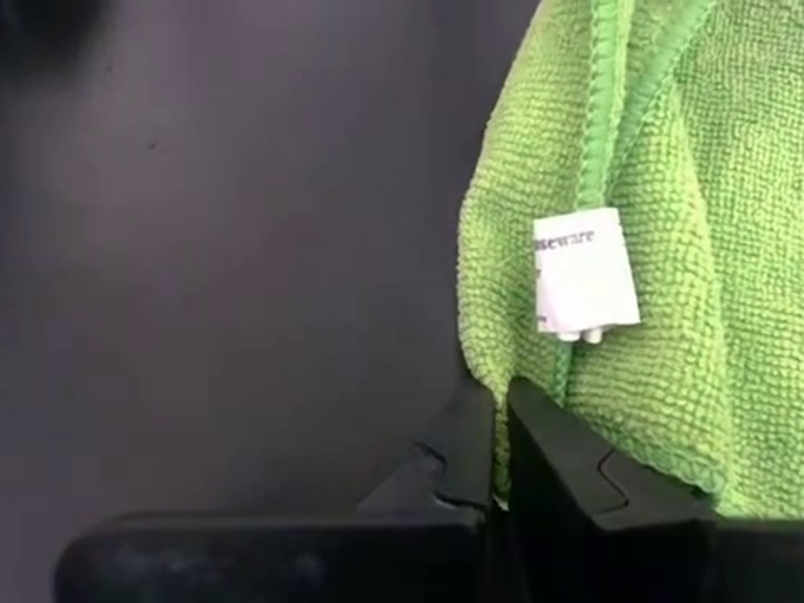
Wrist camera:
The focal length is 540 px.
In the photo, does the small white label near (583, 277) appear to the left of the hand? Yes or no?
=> no
